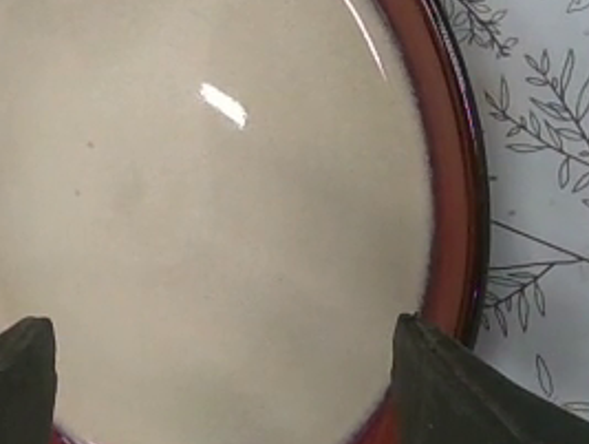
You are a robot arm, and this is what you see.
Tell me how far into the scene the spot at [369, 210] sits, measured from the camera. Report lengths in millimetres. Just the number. 214
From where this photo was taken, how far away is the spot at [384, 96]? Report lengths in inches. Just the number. 8.1
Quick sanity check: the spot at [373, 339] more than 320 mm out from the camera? no
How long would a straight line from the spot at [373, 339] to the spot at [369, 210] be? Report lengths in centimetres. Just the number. 3.2
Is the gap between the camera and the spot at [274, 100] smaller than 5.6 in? no
